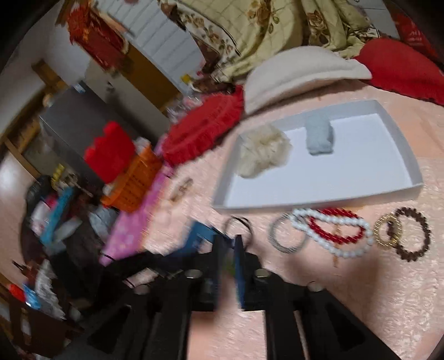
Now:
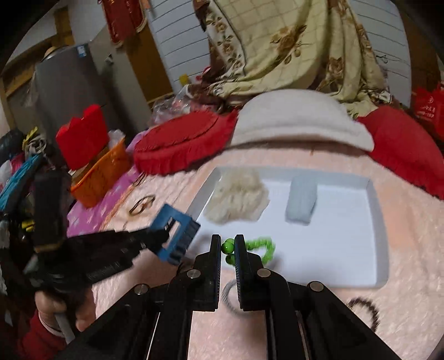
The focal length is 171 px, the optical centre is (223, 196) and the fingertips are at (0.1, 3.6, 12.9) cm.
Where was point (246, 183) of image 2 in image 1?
[266, 136]
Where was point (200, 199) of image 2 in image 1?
[232, 166]
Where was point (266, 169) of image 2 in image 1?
[280, 120]
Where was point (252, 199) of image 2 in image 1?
[275, 147]
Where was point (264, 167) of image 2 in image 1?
[278, 120]
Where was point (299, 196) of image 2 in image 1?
[316, 132]
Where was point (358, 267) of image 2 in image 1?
[391, 177]
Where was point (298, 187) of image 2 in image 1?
[312, 125]
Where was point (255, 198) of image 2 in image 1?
[278, 146]
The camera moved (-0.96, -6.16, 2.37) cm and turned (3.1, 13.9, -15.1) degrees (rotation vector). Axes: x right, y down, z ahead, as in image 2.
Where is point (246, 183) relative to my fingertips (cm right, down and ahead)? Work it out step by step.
In image 1: (266, 136)
Lens distortion: too large to triangulate
Depth by eye: about 30.9 cm
Right of the camera: about 4.1 cm
Down from the camera: about -2.5 cm
From the fingertips = (right, down, depth) - fingertips = (4.1, -2.5, 30.9) - (0.1, 3.6, 12.9) = (4.0, -6.1, 18.0) cm
Between the fingers? no
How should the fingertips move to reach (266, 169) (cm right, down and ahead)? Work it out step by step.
In image 1: (280, 120)
Lens distortion: too large to triangulate
Depth by eye: about 33.7 cm
Right of the camera: about 8.8 cm
Down from the camera: about -5.5 cm
From the fingertips = (right, down, depth) - fingertips = (8.8, -5.5, 33.7) - (0.1, 3.6, 12.9) = (8.7, -9.1, 20.8) cm
Between the fingers? no
